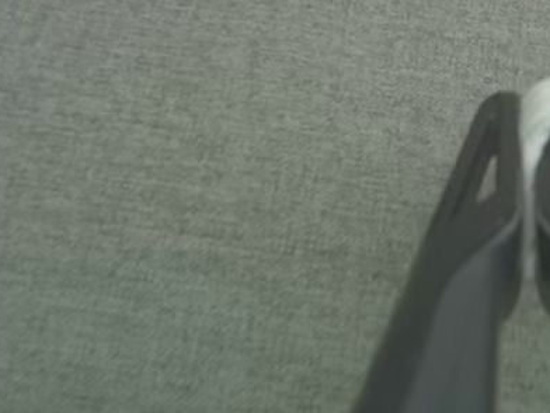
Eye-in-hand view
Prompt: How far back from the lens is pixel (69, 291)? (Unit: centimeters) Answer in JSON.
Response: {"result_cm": 14.4}

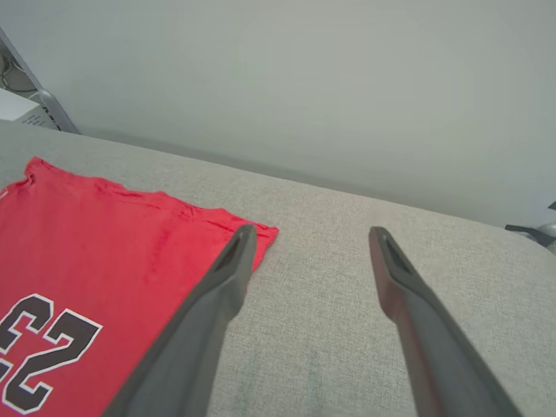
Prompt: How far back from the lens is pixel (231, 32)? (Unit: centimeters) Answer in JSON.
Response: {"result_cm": 43.1}

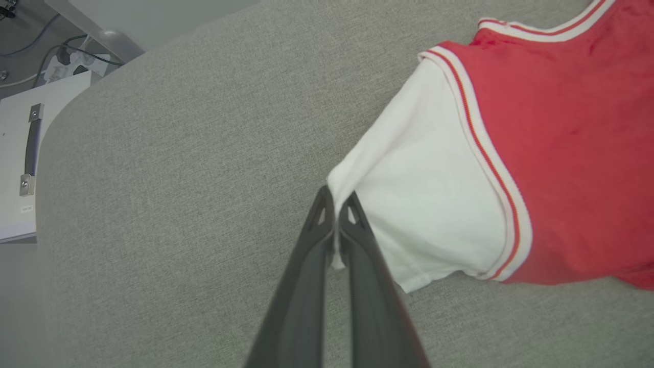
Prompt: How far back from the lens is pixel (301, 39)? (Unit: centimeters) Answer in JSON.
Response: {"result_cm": 23.0}

